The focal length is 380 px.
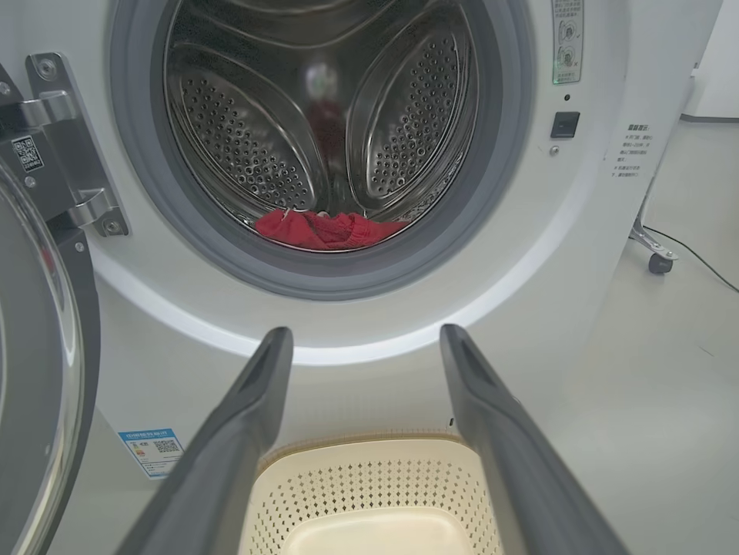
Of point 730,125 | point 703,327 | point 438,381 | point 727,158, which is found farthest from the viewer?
point 730,125

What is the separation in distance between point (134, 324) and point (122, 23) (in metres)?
0.239

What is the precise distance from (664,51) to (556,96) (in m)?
0.078

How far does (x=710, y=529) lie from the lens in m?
0.459

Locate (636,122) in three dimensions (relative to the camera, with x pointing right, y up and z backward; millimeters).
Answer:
(211, 122, -287)

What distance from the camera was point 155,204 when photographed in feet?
0.946

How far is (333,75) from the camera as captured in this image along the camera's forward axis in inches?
21.94

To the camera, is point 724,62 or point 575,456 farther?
point 724,62

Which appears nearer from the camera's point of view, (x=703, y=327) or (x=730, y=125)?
(x=703, y=327)

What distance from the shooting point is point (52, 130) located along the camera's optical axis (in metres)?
0.228

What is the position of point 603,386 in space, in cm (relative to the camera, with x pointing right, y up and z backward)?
(40.7, -19.1, -64.9)

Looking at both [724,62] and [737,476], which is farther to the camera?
[724,62]

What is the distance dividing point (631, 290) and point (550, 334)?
0.622 m

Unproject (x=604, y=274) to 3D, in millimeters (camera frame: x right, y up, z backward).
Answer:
(237, 2, -375)

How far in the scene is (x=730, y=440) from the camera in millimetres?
563

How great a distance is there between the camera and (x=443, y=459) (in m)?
0.421

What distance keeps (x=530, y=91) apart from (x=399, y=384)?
31.8 centimetres

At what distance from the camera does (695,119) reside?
226.8 centimetres

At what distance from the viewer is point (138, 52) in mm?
231

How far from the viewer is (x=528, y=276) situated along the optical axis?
363 mm

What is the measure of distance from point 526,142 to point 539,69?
0.055 m

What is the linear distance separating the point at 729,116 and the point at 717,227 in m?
1.907

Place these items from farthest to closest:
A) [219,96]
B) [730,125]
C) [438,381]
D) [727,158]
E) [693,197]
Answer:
[730,125], [727,158], [693,197], [219,96], [438,381]
